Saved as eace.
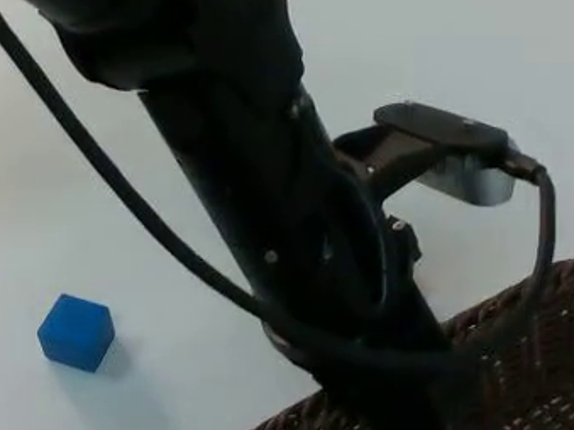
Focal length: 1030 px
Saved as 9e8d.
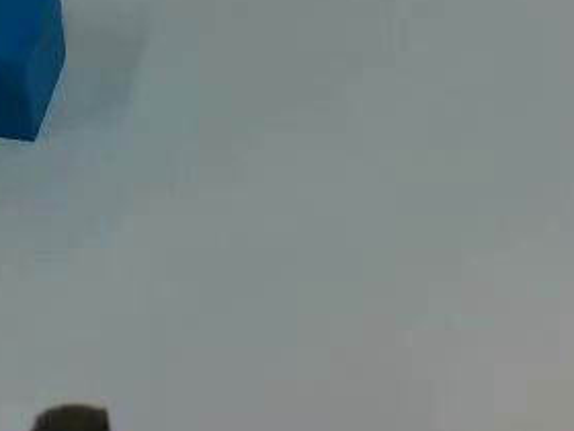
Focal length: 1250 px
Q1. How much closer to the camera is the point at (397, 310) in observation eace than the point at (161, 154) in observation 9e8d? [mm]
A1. 95 millimeters.

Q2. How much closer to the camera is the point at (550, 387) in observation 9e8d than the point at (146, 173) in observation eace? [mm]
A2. 210 millimeters.

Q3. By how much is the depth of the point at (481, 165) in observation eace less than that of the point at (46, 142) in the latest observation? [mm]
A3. 67 millimeters.

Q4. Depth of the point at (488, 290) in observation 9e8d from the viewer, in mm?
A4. Approximately 466 millimeters.

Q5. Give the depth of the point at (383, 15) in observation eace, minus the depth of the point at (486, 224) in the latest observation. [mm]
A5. 273 millimeters.

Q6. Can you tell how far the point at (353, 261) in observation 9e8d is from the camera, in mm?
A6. Approximately 471 millimeters.

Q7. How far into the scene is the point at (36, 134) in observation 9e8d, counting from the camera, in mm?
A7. Approximately 497 millimeters.

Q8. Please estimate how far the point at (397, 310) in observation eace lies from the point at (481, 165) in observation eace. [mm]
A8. Approximately 74 millimeters.

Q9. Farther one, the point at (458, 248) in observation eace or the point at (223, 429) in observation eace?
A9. The point at (458, 248) in observation eace.

